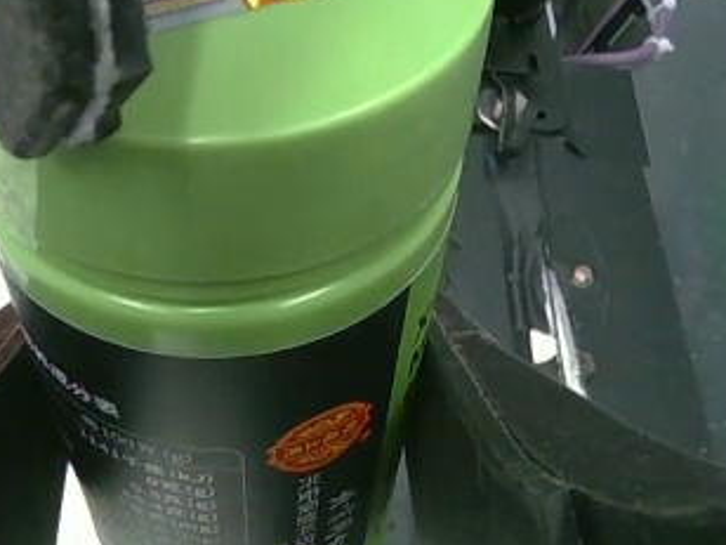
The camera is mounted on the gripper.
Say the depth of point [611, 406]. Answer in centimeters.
about 41.6 cm
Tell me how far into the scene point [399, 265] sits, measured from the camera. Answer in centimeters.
about 8.5 cm
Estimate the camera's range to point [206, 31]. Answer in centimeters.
about 6.8 cm
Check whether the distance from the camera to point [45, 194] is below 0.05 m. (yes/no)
no
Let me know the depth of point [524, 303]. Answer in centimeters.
about 43.5 cm
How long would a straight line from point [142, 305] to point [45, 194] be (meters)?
about 0.013 m
